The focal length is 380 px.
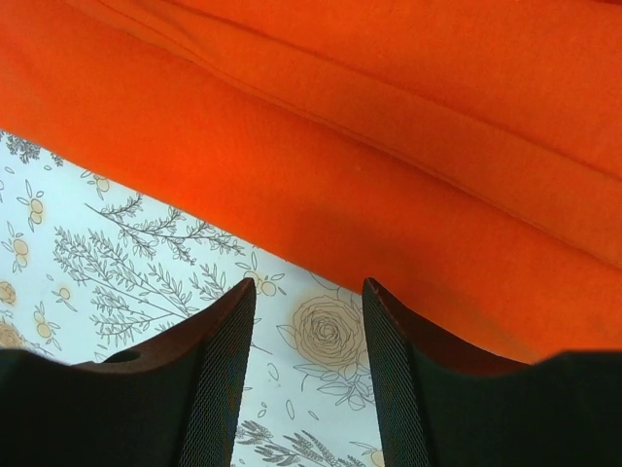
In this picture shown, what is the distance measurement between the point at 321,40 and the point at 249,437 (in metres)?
0.219

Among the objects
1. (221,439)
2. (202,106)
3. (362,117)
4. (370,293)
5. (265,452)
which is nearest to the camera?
(221,439)

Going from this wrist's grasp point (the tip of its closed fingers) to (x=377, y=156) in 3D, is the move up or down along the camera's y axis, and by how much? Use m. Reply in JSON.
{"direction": "up", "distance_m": 0.053}

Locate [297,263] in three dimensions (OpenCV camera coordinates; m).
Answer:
(-0.006, 0.012, 0.184)

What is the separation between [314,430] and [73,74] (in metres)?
0.230

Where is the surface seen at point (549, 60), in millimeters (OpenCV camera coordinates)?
(84, -62, 133)

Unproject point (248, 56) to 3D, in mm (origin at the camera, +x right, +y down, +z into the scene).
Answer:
(-27, -78, 164)

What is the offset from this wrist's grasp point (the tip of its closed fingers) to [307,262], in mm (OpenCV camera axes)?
(0, -8, 33)

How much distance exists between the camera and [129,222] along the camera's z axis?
0.215 meters

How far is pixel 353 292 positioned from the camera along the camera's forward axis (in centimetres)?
18.3

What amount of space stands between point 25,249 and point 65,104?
10.8cm

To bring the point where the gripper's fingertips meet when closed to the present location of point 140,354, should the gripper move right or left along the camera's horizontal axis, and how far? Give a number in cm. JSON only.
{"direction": "left", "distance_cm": 3.3}

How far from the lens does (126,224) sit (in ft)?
0.710

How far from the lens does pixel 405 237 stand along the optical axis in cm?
16.3

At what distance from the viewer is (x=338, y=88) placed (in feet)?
0.514

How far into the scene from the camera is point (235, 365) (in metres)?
0.111

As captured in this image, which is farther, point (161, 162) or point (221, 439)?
point (161, 162)

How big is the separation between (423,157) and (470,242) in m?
0.040

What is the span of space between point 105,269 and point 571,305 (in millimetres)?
243

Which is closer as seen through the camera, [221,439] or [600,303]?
[221,439]

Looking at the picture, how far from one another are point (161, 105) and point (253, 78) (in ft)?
0.165

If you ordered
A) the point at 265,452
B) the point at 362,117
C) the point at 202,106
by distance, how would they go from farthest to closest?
the point at 265,452
the point at 202,106
the point at 362,117

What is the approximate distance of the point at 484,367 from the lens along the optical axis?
0.217ft

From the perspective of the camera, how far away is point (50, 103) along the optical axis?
0.673 ft

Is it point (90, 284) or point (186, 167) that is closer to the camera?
point (186, 167)

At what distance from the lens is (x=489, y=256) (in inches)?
6.05

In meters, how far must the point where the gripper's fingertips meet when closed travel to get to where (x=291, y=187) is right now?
0.049
